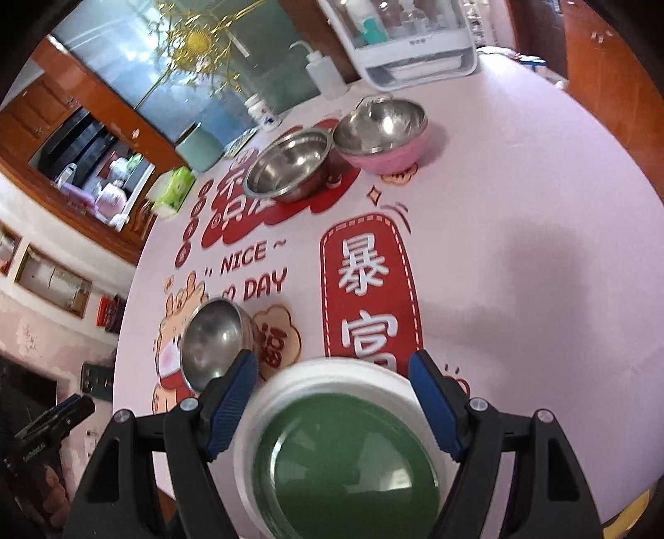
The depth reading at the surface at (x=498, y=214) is 21.7 centimetres.
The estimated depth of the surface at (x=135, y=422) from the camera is 6.0 centimetres.
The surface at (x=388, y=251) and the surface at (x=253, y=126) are 64.8 centimetres apart.
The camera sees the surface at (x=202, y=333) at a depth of 27.0 centimetres.
